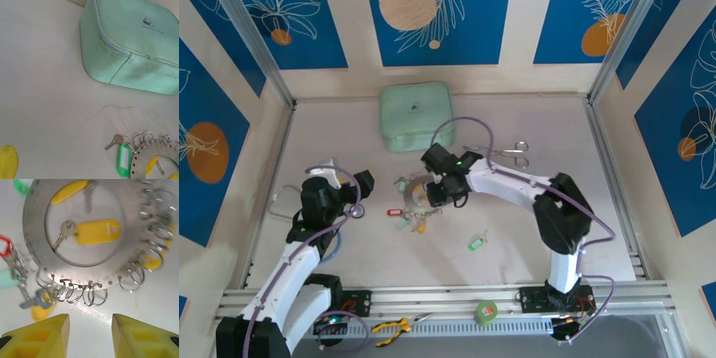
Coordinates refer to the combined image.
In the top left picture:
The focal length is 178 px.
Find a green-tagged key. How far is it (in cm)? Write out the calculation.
Position in the image: (123, 160)
Opposite edges: (123, 176), (126, 144)
Apparent size = sqrt((126 - 123)^2 + (176 - 144)^2) = 32 px
Real size: about 4.7 cm
Depth = focal length * real size / apparent size = 178 * 4.7 / 32 = 26.1 cm
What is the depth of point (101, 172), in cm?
24.5
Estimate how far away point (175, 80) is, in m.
0.359
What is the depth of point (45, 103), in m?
0.268
